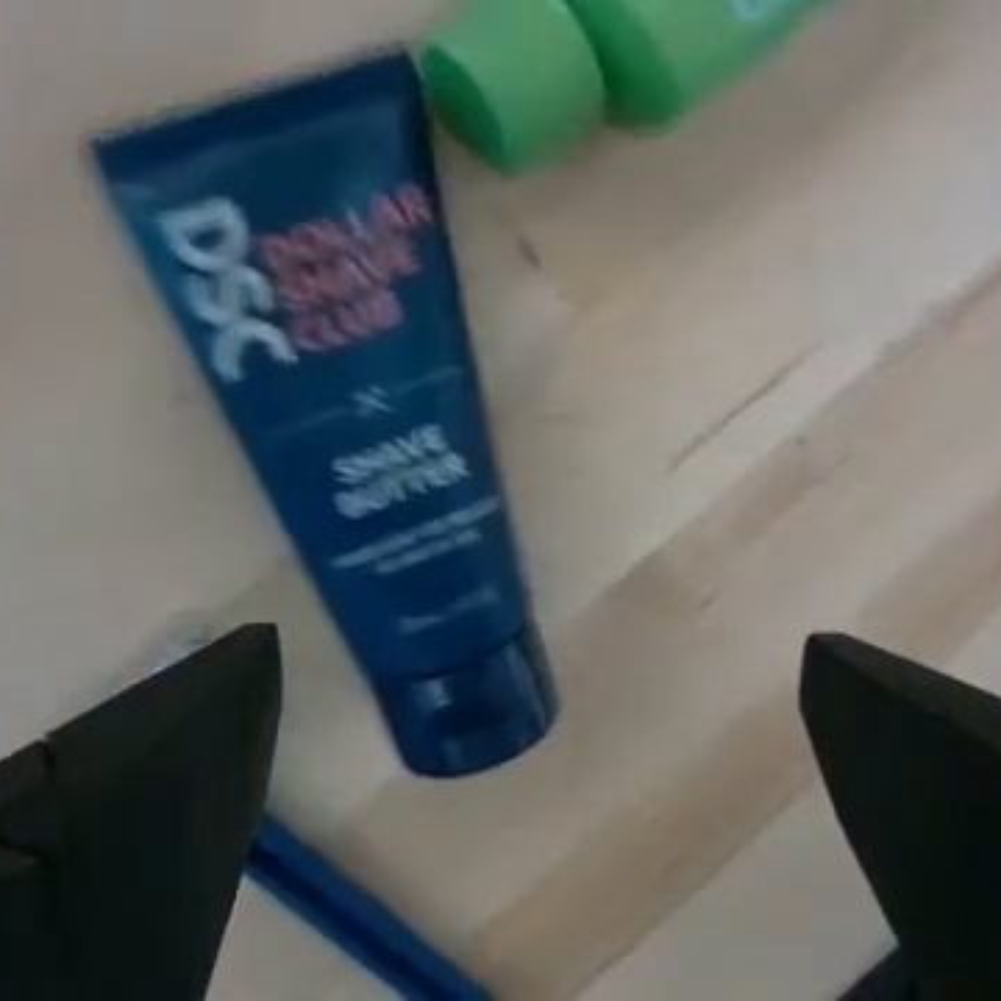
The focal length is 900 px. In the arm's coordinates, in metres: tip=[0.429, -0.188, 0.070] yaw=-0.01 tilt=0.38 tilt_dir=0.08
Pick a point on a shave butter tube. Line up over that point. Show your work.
Shave butter tube: pixel (346, 404)
Where the gripper would land: (478, 597)
Offset right in the image ≈ -0.015 m
Offset up in the image ≈ 0.027 m
Image right, in the arm's axes = (cos(yaw), sin(yaw)) = (cos(-0.01), sin(-0.01)) = (1.000, -0.010)
Image up, in the arm's axes = (-sin(yaw), cos(yaw)) = (0.010, 1.000)
Move = offset right × image right + offset up × image up = -0.015 × (1.000, -0.010) + 0.027 × (0.010, 1.000) = (-0.015, 0.027) m
New position = tip + move = (0.429, -0.188) + (-0.015, 0.027) = (0.414, -0.161) m
Length of the move = √((-0.015)² + 0.027²) = 0.031 m
Lined up before moving (within 0.02 m)? 0.031 ≥ 0.02, so no
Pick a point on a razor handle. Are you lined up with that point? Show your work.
Razor handle: pixel (346, 905)
Where the gripper would land: (478, 597)
Offset right in the image ≈ -0.016 m
Offset up in the image ≈ -0.069 m
Image right, in the arm's axes = (cos(yaw), sin(yaw)) = (cos(-0.01), sin(-0.01)) = (1.000, -0.010)
Image up, in the arm's axes = (-sin(yaw), cos(yaw)) = (0.010, 1.000)
Move = offset right × image right + offset up × image up = -0.016 × (1.000, -0.010) + (-0.069) × (0.010, 1.000) = (-0.017, -0.069) m
New position = tip + move = (0.429, -0.188) + (-0.017, -0.069) = (0.412, -0.257) m
Length of the move = √((-0.017)² + (-0.069)²) = 0.071 m
Lined up (within 0.02 m)? 0.071 ≥ 0.02, so no
